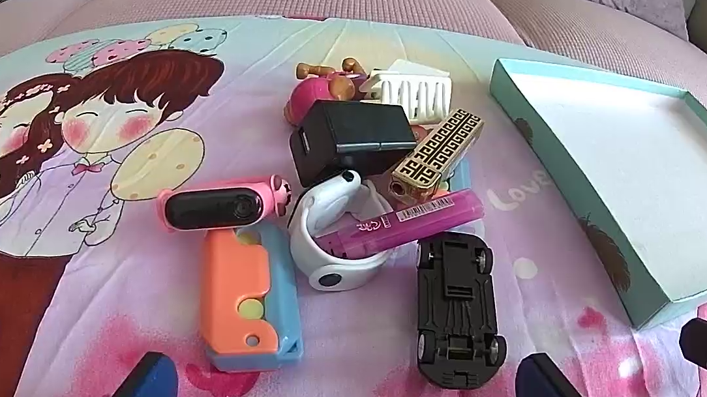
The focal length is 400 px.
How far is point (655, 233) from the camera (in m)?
0.212
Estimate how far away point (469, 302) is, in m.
0.160
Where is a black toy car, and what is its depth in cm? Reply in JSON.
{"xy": [455, 309], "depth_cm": 15.8}
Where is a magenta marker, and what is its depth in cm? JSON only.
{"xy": [398, 227], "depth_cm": 17.4}
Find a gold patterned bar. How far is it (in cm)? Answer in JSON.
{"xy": [437, 156], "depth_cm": 19.8}
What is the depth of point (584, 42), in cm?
46.1
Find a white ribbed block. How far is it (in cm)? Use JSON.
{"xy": [411, 90], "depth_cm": 22.3}
